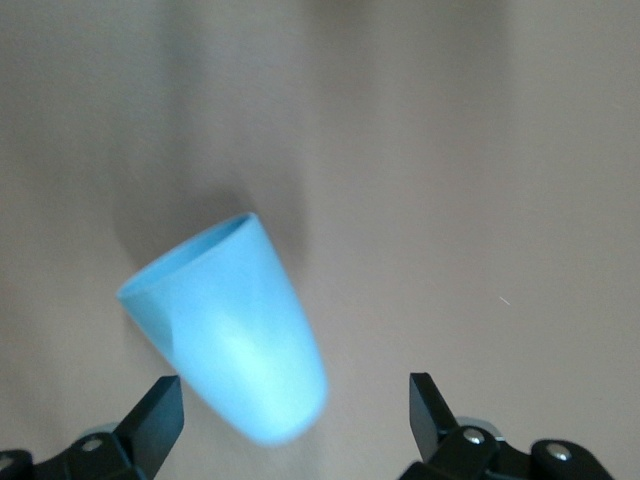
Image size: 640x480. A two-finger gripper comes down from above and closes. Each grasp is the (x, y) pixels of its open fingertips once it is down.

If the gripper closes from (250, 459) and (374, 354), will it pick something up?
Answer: No

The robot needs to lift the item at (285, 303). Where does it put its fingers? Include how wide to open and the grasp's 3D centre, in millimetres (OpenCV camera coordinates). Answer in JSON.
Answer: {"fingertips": [[163, 386], [317, 290]], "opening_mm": 88, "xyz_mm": [-39, 48, 195]}

